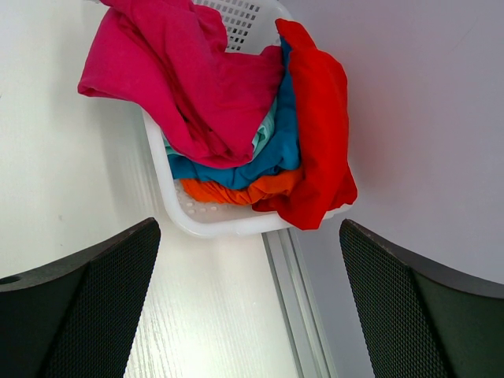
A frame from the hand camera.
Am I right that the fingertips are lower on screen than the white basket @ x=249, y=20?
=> yes
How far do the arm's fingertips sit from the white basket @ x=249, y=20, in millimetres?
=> 433
